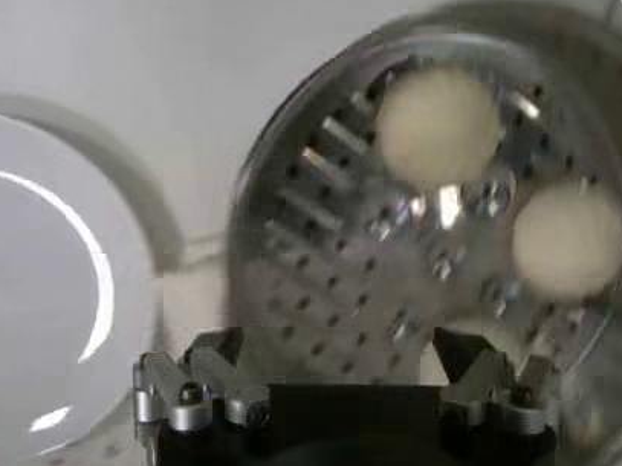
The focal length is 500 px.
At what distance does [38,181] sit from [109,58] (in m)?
0.12

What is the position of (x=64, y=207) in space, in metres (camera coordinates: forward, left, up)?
(0.442, 0.217, 0.023)

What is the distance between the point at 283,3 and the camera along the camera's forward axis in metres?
0.43

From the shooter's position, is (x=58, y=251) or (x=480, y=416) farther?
(x=58, y=251)

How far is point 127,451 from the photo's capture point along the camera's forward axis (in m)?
0.51

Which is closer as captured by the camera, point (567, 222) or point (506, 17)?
point (506, 17)

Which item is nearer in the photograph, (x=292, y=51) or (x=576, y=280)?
(x=576, y=280)

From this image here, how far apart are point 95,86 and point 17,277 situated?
0.19 metres

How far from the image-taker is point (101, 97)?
1.419 ft

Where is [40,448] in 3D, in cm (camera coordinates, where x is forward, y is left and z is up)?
(48.1, 25.7, -20.5)

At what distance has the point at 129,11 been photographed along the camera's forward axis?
422mm

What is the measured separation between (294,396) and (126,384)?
0.36 metres

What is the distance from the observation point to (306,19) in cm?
44.0

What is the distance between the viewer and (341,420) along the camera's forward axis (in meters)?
0.15

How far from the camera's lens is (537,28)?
11.67 inches

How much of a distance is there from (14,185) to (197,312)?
196 mm

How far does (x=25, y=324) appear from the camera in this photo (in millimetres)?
463
